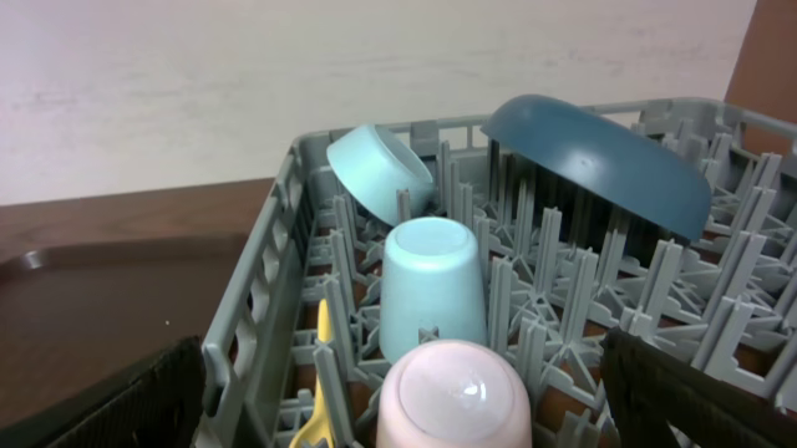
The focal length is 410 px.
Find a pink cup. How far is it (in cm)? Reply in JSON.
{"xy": [455, 397], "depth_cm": 15.2}
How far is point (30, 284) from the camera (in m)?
0.421
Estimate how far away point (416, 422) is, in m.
0.144
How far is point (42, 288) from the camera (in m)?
0.412
